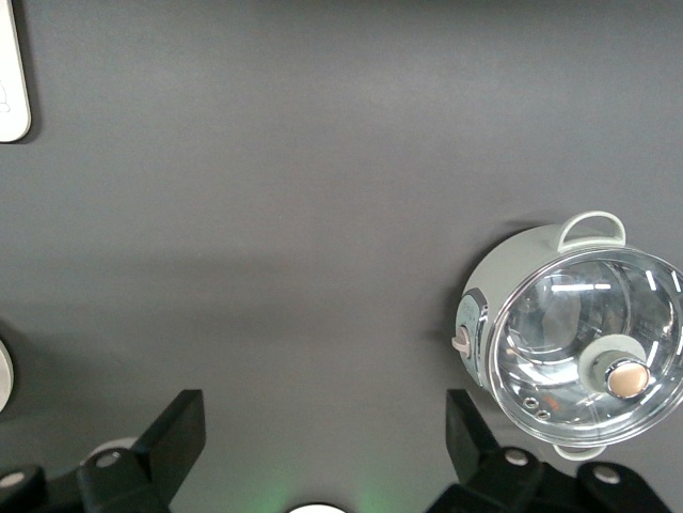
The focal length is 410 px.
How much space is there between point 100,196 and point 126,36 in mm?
202

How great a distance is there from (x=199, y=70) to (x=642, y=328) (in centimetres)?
62.2

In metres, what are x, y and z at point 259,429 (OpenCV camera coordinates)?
(-0.131, 0.265, 0.638)

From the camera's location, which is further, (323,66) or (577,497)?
(323,66)

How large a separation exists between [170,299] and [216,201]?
6.27 inches

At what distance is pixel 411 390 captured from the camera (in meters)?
0.62

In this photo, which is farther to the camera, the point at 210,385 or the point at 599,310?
the point at 210,385

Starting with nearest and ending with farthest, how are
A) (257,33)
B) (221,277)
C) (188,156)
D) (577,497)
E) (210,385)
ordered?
(577,497) < (257,33) < (188,156) < (221,277) < (210,385)

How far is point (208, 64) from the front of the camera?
50.6 centimetres

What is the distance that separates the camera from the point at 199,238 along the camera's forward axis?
562 mm

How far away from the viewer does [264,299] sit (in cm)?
58.3

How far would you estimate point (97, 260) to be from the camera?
57.2 centimetres

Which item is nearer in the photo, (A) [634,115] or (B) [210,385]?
(A) [634,115]

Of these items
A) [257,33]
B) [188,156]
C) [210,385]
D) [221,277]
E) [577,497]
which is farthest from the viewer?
[210,385]

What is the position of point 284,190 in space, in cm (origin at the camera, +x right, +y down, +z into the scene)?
(-7.9, -8.9, 54.4)

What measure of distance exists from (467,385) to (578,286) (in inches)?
8.35

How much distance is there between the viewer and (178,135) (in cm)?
52.8

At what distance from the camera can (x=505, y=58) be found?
0.50 metres

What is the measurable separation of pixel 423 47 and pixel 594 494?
0.51 metres

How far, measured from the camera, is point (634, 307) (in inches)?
19.22

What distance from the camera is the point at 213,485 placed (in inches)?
26.19

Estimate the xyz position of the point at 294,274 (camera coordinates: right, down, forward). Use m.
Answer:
(-0.069, 0.022, 0.573)

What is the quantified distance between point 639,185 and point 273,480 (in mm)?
687
